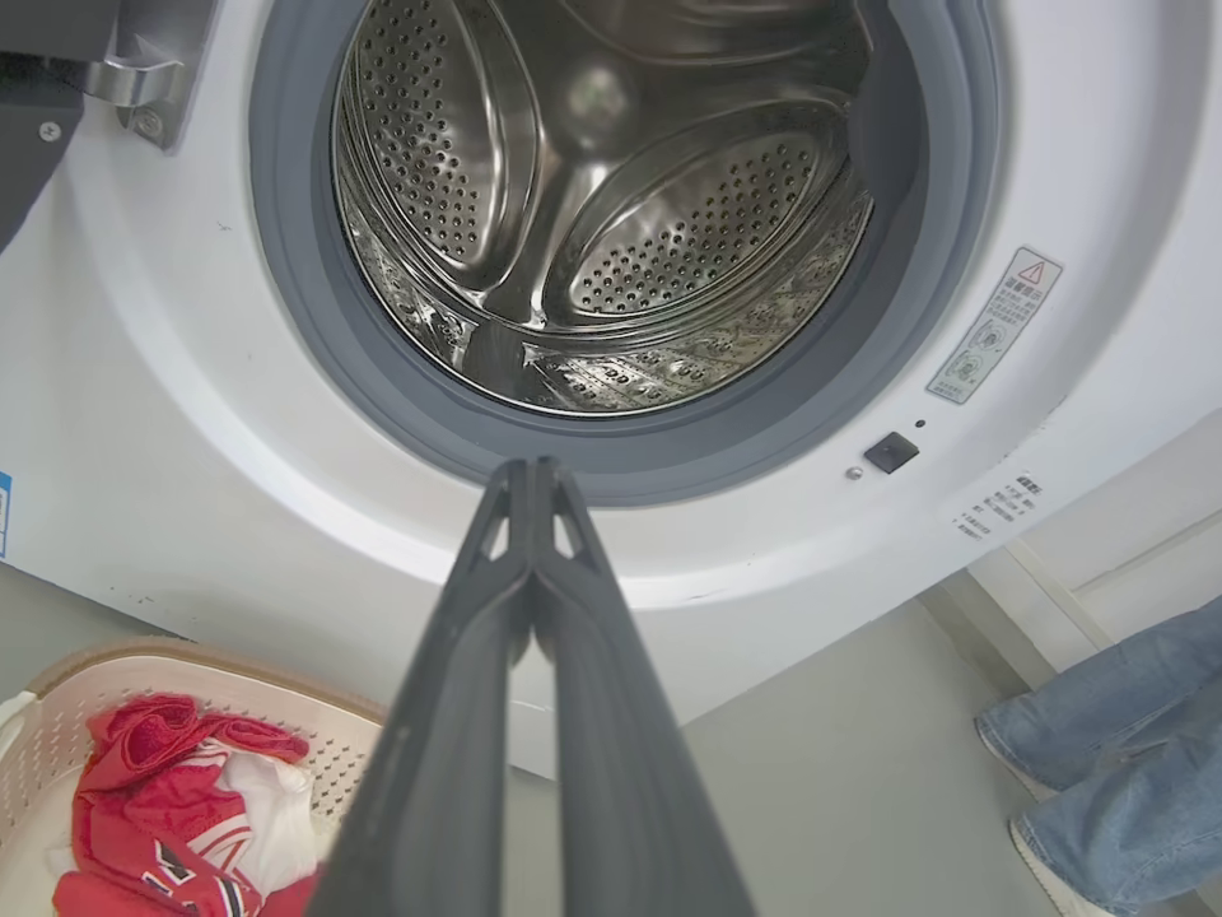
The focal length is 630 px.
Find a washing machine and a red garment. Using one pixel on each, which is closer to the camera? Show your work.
Washing machine: at (270, 320), depth ≈ 33.8 cm
Red garment: at (157, 825), depth ≈ 38.8 cm
Compare the depths: 33.8 < 38.8
Closer: washing machine
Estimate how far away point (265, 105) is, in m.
0.271
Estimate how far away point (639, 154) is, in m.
0.629
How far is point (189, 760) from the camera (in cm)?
41.7
